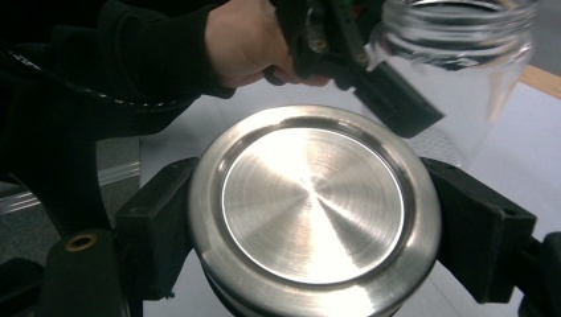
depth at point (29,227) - 119.3 centimetres.
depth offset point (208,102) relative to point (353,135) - 31.5 centimetres.
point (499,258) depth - 6.3 centimetres.
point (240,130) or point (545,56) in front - Point (240,130).
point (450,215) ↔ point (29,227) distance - 158.6 centimetres.
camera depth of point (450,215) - 7.5 centimetres.
